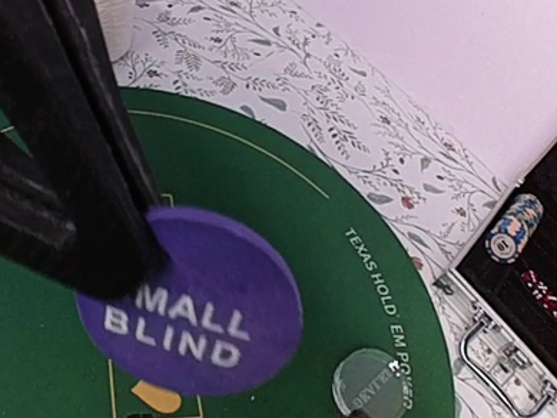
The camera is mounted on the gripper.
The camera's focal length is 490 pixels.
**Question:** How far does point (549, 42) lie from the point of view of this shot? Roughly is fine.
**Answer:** 47 centimeters.

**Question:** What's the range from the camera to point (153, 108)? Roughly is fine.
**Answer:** 44 centimeters.

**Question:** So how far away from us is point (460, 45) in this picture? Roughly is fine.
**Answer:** 54 centimeters.

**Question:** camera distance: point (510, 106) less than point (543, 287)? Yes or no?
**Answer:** No.

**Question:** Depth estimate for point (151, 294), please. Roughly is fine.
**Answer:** 9 centimeters.

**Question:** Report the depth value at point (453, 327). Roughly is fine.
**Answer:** 41 centimeters.

